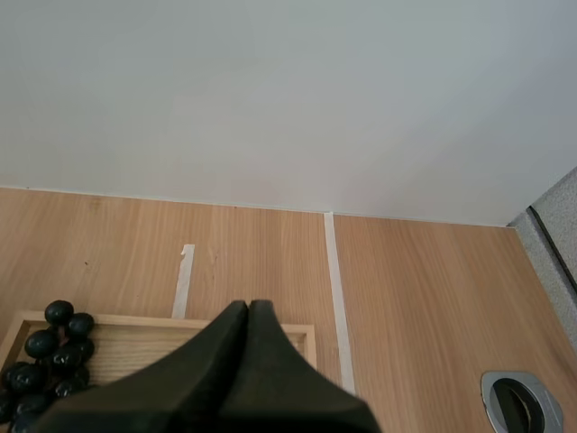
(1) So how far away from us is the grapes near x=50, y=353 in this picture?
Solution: The grapes near x=50, y=353 sits about 0.27 metres away.
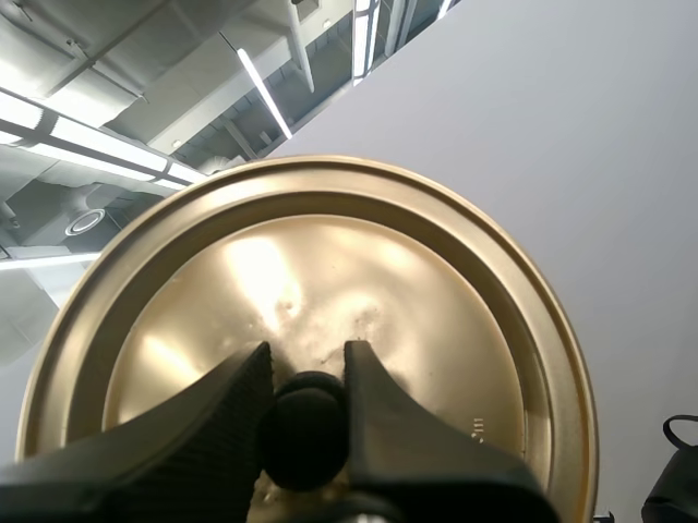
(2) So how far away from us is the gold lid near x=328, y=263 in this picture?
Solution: The gold lid near x=328, y=263 sits about 0.16 metres away.
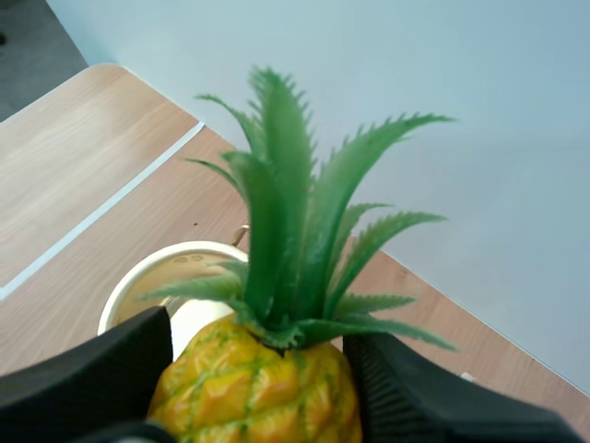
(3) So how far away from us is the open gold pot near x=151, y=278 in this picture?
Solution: The open gold pot near x=151, y=278 sits about 0.34 metres away.
